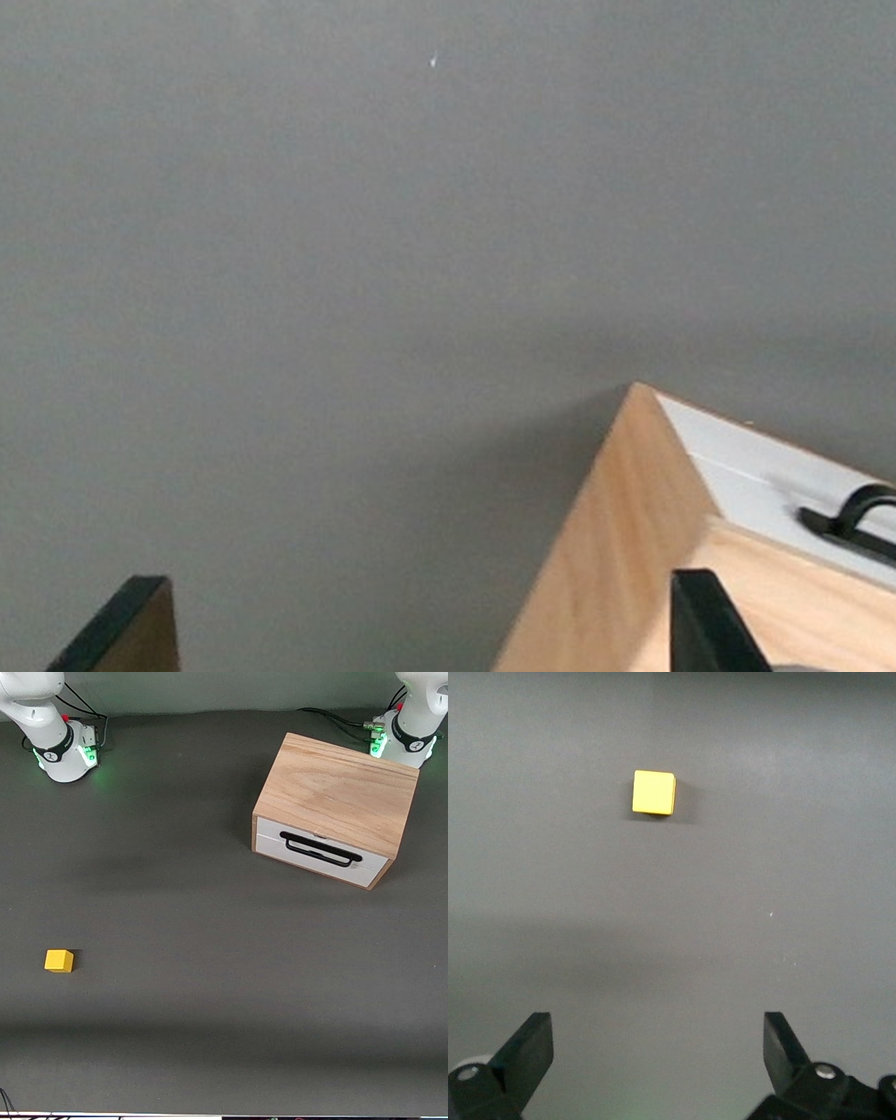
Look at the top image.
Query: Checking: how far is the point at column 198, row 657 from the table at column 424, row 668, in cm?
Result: That's roughly 17.4 cm.
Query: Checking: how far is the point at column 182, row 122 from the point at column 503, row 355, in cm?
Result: That's roughly 26.4 cm.
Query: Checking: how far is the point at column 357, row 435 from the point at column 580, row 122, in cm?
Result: That's roughly 26.7 cm.
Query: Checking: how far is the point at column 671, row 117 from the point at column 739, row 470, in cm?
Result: That's roughly 22.9 cm.
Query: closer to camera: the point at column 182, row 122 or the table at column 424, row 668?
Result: The point at column 182, row 122.
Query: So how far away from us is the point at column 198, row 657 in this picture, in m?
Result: 0.666 m.
